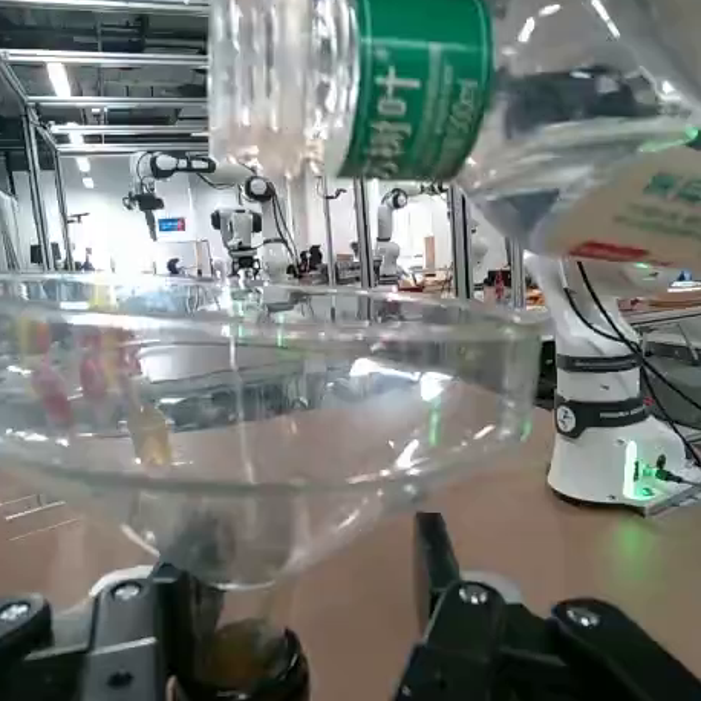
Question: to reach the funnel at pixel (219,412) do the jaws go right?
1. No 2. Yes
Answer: 1

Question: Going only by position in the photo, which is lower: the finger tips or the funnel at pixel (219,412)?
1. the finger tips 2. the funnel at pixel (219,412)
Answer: 1

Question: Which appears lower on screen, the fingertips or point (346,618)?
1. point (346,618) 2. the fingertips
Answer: 1

